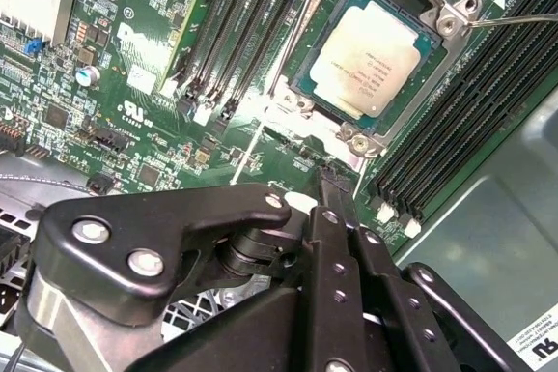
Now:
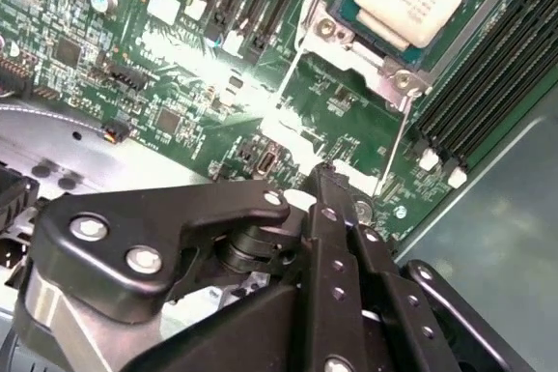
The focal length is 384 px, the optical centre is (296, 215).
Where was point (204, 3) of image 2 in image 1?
[175, 82]
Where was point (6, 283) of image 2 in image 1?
out of view
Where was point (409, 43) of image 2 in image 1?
[363, 113]
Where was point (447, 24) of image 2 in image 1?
[397, 96]
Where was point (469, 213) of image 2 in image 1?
[424, 259]
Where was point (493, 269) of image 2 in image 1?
hidden
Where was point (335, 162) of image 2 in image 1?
hidden
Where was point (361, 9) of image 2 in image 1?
[317, 84]
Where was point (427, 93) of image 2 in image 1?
[382, 154]
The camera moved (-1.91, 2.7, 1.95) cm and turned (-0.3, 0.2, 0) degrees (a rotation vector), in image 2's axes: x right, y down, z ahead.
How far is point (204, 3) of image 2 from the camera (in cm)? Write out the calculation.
Same point in image 1: (175, 82)
Lens distortion: small
Without the rotation = (175, 82) rotated by (0.3, -0.2, 0) degrees = (173, 80)
Parallax in y = 80 - 3 = 77 px
Pixels from centre = 80 - 215 = -135 px
Depth = (focal length × move down - pixels from centre × move ahead) / parallax = (384 × 2.7 - (-135) × 1.95) / 77 = (1036.8 - (-263.25)) / 77 = 1300.05 / 77 = 16.9 cm
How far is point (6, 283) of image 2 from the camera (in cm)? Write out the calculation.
Same point in image 1: out of view, so can't triangulate
Estimated depth ≈ 18.7 cm
